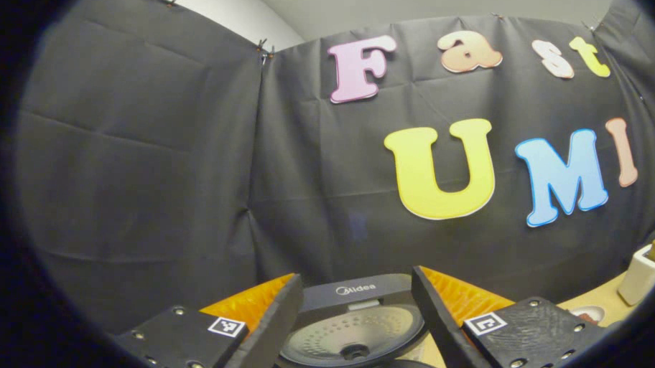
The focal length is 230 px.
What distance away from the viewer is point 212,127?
0.766 meters

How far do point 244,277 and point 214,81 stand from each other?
34.17 inches

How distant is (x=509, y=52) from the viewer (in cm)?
54.0

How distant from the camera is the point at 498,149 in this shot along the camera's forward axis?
56.8 cm

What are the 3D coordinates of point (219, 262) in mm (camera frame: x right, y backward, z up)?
(-368, -672, -306)

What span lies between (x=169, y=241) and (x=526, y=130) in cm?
119.7

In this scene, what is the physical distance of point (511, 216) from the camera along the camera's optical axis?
52.7 cm

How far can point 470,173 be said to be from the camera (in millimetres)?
603

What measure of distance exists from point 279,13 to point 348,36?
1.735 m

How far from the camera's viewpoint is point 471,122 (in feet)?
2.011

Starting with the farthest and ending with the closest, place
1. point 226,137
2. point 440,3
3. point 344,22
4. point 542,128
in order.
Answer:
point 344,22 > point 440,3 > point 226,137 > point 542,128

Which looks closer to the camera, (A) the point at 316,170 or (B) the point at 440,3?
(A) the point at 316,170

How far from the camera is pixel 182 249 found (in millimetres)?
584

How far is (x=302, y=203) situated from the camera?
0.791m

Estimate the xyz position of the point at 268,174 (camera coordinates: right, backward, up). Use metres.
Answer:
(-0.228, -0.860, 0.037)

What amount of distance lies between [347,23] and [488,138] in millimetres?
2310

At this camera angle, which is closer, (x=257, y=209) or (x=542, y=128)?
(x=542, y=128)
